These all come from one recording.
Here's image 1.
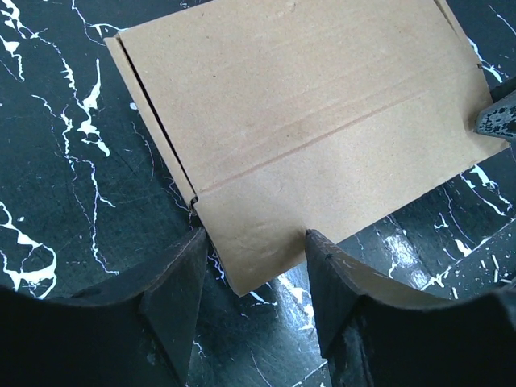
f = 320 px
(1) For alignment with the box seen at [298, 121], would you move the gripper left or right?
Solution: Right
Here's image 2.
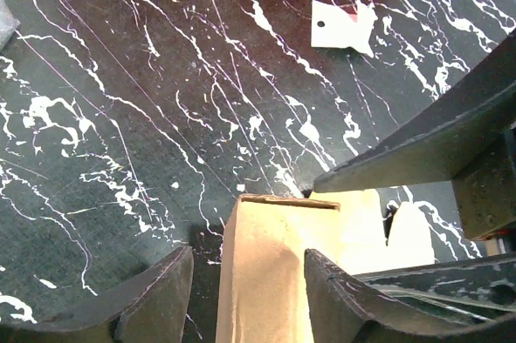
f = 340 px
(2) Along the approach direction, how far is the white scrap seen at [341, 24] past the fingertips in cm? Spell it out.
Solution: Twenty-six centimetres
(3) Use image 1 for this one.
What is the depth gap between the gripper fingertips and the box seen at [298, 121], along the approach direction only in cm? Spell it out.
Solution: Five centimetres
